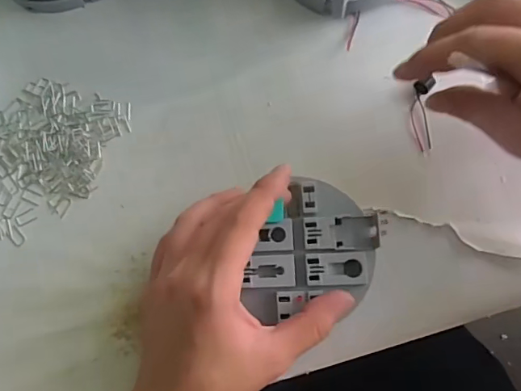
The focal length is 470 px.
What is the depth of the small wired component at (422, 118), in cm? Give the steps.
Edges: (428, 77), (422, 153)
Actual size ≈ 5.4 cm
Size in the image = √((428 − 422)² + (153 − 77)²) = 76 px
Depth = focal length × actual size ÷ size in the image = 470 × 5.4 ÷ 76 = 33.4 cm
